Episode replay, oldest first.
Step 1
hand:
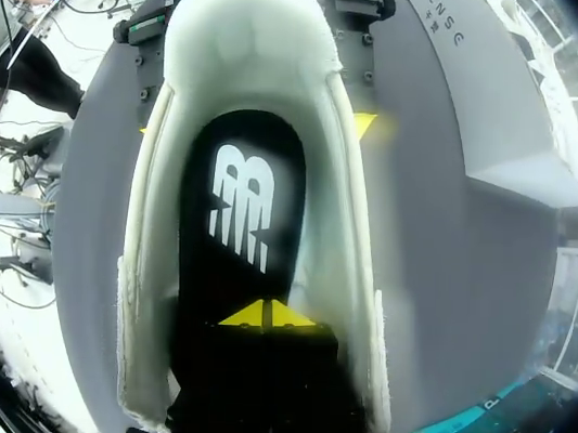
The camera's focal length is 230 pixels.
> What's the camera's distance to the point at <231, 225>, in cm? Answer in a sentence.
The estimated depth of the point at <231, 225> from the camera is 10.3cm.
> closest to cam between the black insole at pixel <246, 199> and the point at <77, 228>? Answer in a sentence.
Out of the black insole at pixel <246, 199> and the point at <77, 228>, closest to the camera is the black insole at pixel <246, 199>.
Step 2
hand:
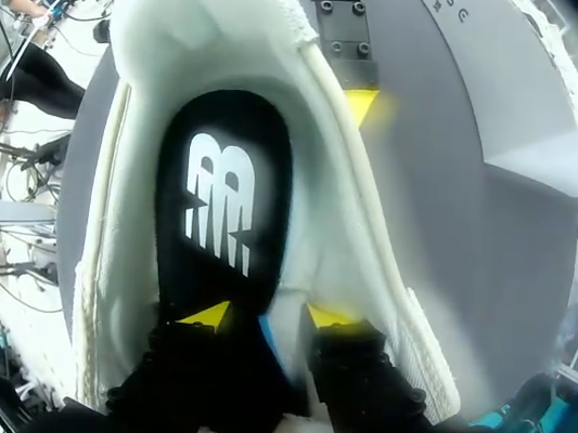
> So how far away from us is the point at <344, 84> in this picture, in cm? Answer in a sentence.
The depth of the point at <344, 84> is 7.9cm.
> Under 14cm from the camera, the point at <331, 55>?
Yes.
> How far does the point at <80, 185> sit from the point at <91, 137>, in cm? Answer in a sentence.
The 3D distance between the point at <91, 137> and the point at <80, 185> comes to 4.3cm.
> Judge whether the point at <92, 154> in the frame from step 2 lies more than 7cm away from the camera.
Yes.
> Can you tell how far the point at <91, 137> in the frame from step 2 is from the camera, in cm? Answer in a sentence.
The camera is separated from the point at <91, 137> in the frame from step 2 by 13.2cm.
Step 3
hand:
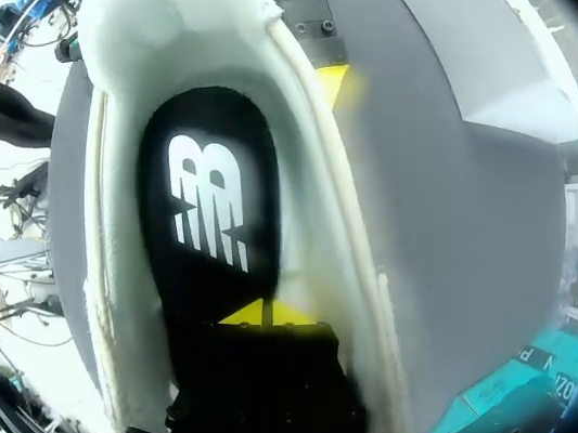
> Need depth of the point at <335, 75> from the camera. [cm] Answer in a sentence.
The depth of the point at <335, 75> is 8.3cm.
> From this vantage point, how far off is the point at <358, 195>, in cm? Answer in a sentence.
From where the picture was taken, the point at <358, 195> is about 13.4cm away.
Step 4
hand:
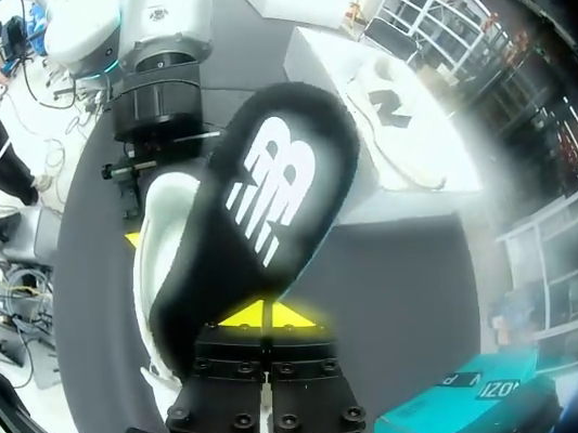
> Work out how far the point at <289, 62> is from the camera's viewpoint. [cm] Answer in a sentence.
The z-distance from the camera to the point at <289, 62> is 38.7cm.
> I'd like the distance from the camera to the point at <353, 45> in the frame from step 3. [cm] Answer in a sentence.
From the lens, the point at <353, 45> in the frame from step 3 is about 13.0cm away.
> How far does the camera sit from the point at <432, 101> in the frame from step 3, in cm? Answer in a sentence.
By my estimate, the point at <432, 101> in the frame from step 3 is 13.4cm from the camera.
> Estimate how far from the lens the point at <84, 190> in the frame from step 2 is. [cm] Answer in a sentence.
The point at <84, 190> in the frame from step 2 sits 13.2cm from the camera.
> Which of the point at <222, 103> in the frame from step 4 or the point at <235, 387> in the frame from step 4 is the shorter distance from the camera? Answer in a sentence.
Looking at the point at <222, 103> in the frame from step 4 and the point at <235, 387> in the frame from step 4, the camera sits closer to the point at <235, 387> in the frame from step 4.
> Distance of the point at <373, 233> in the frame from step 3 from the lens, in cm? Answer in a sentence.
The point at <373, 233> in the frame from step 3 appears at a camera distance of 13.5cm.
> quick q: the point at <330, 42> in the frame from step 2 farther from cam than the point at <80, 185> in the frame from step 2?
No.
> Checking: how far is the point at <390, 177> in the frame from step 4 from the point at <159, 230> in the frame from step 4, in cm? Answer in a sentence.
The segment joining the point at <390, 177> in the frame from step 4 and the point at <159, 230> in the frame from step 4 has a length of 35.2cm.
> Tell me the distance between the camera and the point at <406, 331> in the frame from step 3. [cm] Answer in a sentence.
The z-distance from the camera to the point at <406, 331> in the frame from step 3 is 13.9cm.
